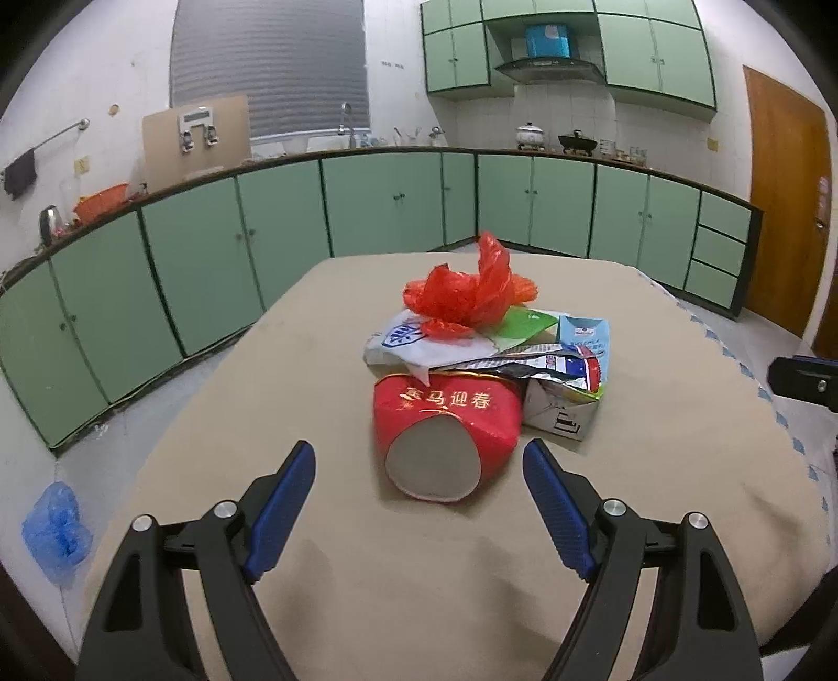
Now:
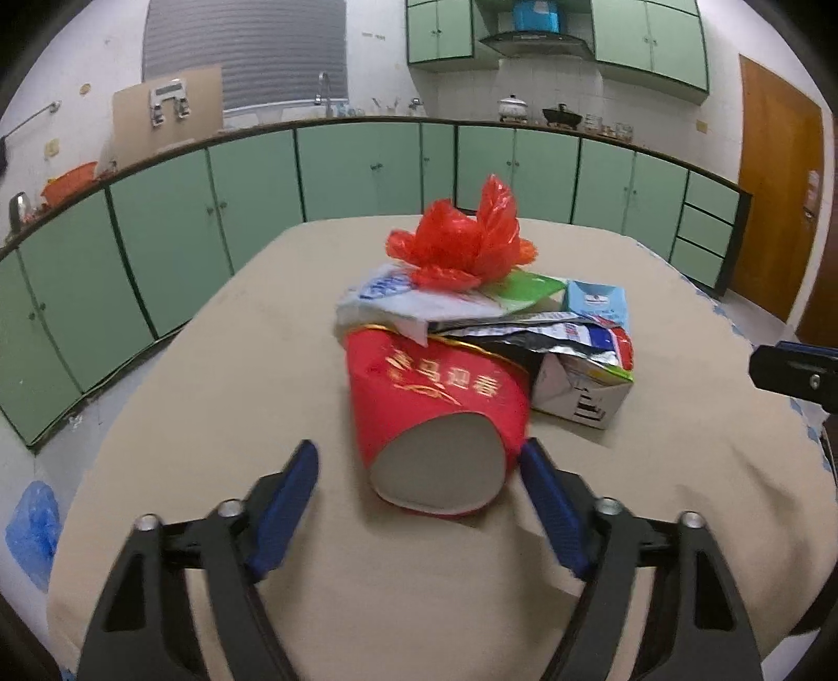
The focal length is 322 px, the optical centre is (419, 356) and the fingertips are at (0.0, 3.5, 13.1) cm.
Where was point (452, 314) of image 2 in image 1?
[451, 359]
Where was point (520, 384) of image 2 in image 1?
[511, 403]
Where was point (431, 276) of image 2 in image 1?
[436, 328]
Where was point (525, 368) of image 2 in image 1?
[515, 390]
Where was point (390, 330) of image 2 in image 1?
[404, 374]
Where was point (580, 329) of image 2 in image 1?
[559, 360]
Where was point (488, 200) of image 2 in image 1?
[482, 256]
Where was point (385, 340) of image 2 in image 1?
[400, 381]
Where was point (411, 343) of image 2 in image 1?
[420, 382]
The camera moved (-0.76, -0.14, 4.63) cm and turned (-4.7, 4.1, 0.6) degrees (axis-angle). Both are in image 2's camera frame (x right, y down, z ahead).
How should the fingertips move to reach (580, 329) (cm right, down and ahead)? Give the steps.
Match in image 1: (559, 360)
Lens distortion: too large to triangulate
Depth ≈ 15.0 cm
Right of the camera ≈ 8.3 cm
Down from the camera ≈ -1.4 cm
Offset = (right, down, depth) − fingertips = (8.3, -1.4, 15.0) − (0.0, 3.5, 13.1) = (8.3, -4.9, 1.9) cm
Between the fingers? no
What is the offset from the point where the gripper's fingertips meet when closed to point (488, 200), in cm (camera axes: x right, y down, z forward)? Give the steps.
Match in image 1: (482, 256)
Lens distortion: too large to triangulate
Depth ≈ 18.3 cm
Right of the camera ≈ 4.4 cm
Down from the camera ≈ -9.9 cm
Offset = (right, down, depth) − fingertips = (4.4, -9.9, 18.3) − (0.0, 3.5, 13.1) = (4.4, -13.4, 5.2) cm
Between the fingers? no
